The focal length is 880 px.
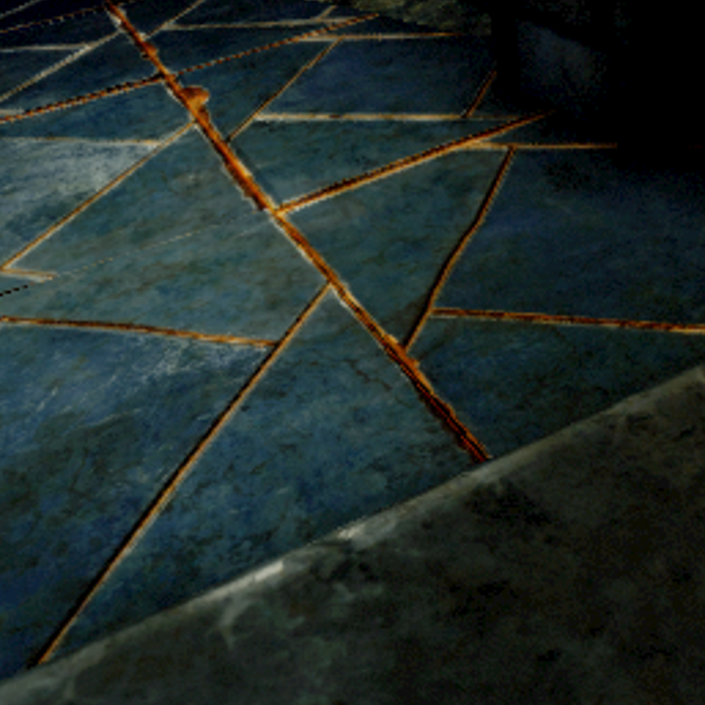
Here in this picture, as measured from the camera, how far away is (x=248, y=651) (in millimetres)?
763

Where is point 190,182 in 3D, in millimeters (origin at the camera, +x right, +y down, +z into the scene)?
(-365, -397, 2069)

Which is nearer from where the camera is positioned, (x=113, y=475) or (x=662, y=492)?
(x=662, y=492)

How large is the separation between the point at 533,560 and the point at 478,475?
120mm

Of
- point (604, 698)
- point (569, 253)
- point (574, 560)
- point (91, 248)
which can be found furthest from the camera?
point (91, 248)

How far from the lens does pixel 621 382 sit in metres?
1.20

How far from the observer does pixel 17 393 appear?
4.75 ft

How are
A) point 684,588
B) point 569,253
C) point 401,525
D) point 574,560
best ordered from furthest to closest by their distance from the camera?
point 569,253 → point 401,525 → point 574,560 → point 684,588

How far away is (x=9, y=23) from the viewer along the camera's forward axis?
3.63m

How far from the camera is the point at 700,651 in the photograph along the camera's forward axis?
26.4 inches

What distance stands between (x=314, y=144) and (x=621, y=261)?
0.91m

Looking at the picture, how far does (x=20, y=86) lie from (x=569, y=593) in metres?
2.71

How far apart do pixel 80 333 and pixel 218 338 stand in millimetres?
267

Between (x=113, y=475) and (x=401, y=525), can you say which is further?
(x=113, y=475)

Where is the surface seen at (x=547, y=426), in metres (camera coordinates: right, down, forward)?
(0.27, 0.10, 1.16)

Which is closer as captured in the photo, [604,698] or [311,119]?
[604,698]

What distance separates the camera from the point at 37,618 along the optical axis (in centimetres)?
106

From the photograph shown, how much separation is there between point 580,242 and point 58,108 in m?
1.79

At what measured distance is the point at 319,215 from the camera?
5.96 ft

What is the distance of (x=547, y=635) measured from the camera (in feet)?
2.34

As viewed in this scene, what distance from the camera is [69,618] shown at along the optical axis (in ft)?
3.43

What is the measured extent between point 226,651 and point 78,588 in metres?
0.38

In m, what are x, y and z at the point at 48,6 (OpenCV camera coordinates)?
(-1.25, -1.45, 3.76)
